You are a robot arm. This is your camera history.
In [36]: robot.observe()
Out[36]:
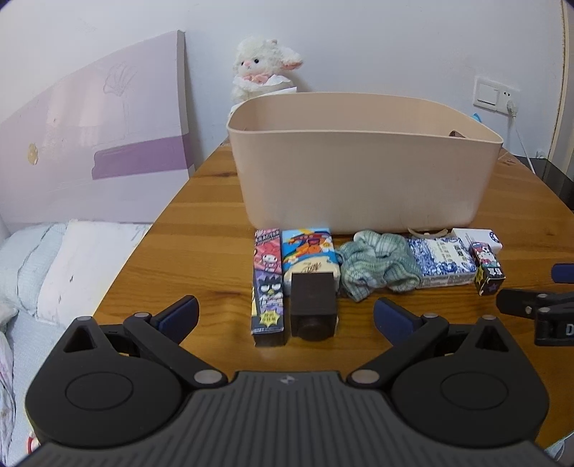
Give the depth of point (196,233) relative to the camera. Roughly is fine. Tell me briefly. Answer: Somewhere near 31 centimetres.
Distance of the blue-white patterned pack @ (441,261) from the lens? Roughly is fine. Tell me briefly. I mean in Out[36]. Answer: It's 22 centimetres away.
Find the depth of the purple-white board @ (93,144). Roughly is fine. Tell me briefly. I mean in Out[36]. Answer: It's roughly 65 centimetres from the lens.
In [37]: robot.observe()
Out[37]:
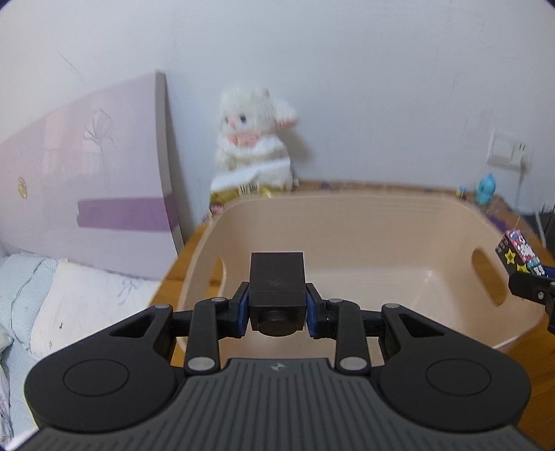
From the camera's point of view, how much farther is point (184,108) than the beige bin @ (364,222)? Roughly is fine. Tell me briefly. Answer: 24 centimetres, approximately.
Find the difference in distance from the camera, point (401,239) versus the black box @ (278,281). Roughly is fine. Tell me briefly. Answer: Close to 17 centimetres.
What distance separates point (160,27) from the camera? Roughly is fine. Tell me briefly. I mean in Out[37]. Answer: 42 centimetres.
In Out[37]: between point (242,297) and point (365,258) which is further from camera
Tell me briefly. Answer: Point (365,258), by depth.
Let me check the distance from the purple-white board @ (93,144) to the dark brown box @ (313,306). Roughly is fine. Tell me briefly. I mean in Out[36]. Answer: Roughly 86 centimetres in a straight line.
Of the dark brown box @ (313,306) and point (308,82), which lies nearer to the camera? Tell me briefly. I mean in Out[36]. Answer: The dark brown box @ (313,306) is closest.
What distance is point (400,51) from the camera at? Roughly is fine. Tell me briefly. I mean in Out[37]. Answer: Its depth is about 41 centimetres.
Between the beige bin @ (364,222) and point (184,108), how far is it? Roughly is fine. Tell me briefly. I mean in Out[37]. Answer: Close to 49 centimetres.
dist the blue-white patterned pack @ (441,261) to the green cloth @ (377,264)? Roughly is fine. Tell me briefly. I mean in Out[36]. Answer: I get 8 centimetres.
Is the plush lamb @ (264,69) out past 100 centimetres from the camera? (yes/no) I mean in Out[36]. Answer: no
